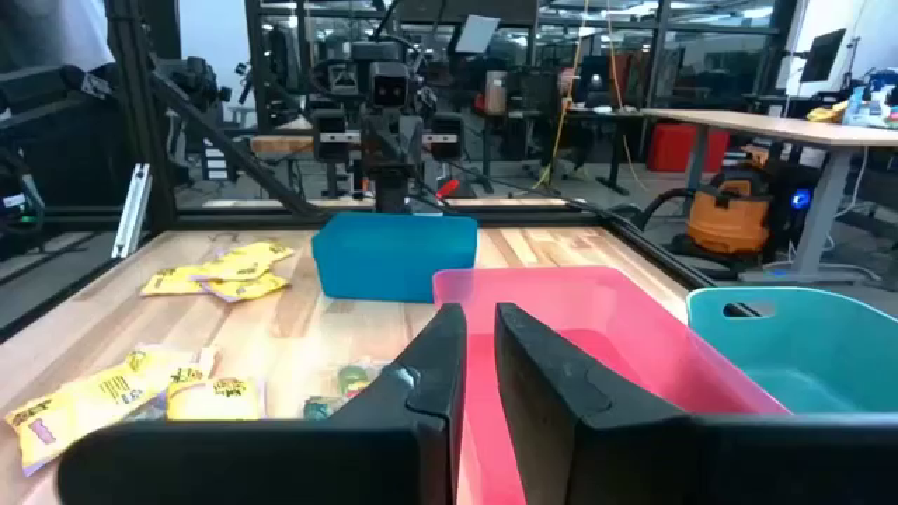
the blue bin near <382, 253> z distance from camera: 50 centimeters
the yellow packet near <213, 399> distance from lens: 33 centimeters
